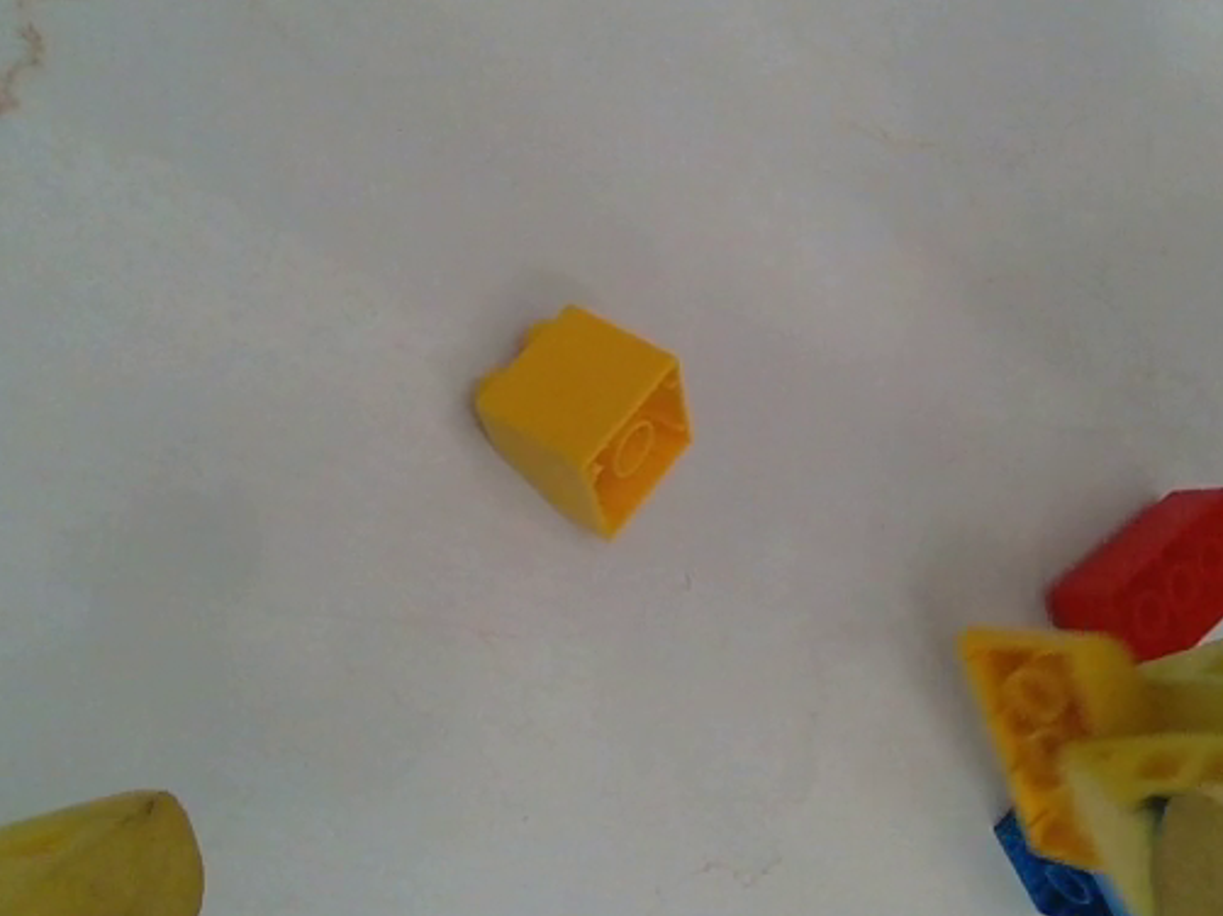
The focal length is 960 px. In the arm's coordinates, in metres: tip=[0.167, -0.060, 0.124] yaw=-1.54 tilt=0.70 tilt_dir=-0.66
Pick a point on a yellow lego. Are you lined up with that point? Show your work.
Yellow lego: pixel (588, 412)
Going straight down, the gripper lands at: (407, 696)
Offset right in the picture ≈ 0.029 m
Offset up in the picture ≈ 0.055 m
Picture right, in the arm's axes = (cos(yaw), sin(yaw)) = (cos(-1.54), sin(-1.54)) = (0.031, -1.000)
Picture up, in the arm's axes = (-sin(yaw), cos(yaw)) = (1.000, 0.031)
Move = offset right · picture right + offset up · picture up = 0.029 · (0.031, -1.000) + 0.055 · (1.000, 0.031) = (0.056, -0.027) m
Goal = tip + move = (0.167, -0.060) + (0.056, -0.027) = (0.223, -0.087) m
Distance to move = √(0.056² + (-0.027)²) = 0.062 m
Lined up (within 0.02 m)? 0.062 ≥ 0.02, so no
